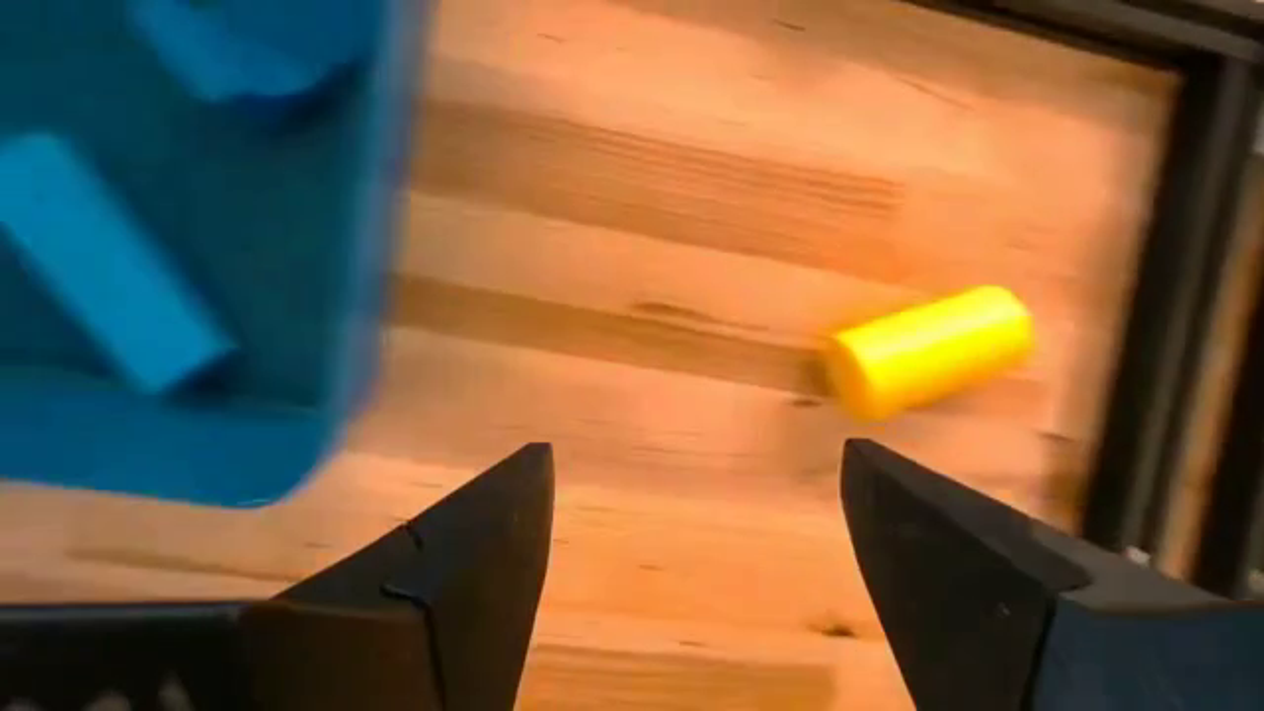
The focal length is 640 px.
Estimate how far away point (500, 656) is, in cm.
8.0
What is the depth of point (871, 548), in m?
0.093
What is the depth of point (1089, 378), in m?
0.248
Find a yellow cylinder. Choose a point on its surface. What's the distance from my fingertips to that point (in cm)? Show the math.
Where the fingertips would meet: at (704, 467), depth ≈ 10.9 cm
Yellow cylinder: at (929, 350), depth ≈ 20.9 cm
Ahead = object depth − fingertip depth = 20.9 − 10.9 = 10.0 cm
Right of the fingertips ≈ 8.3 cm
Down from the fingertips ≈ -2.1 cm
Straight-line distance = √(ahead² + right² + down²) = √(10.0² + 8.3² + (-2.1)²) = 13.2 cm
